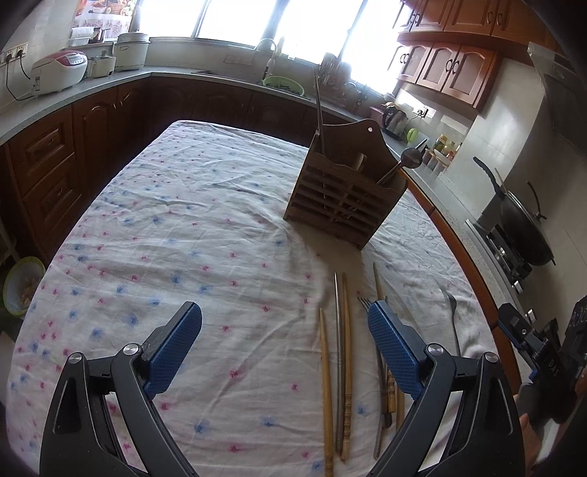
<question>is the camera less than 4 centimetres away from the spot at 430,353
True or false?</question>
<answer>false</answer>
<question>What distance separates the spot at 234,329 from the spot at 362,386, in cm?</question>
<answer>14.8</answer>
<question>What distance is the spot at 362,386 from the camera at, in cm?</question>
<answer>19.3</answer>
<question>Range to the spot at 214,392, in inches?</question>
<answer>6.0</answer>
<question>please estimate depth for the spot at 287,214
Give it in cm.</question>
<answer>34.7</answer>
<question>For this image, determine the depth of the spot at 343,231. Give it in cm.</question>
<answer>34.7</answer>
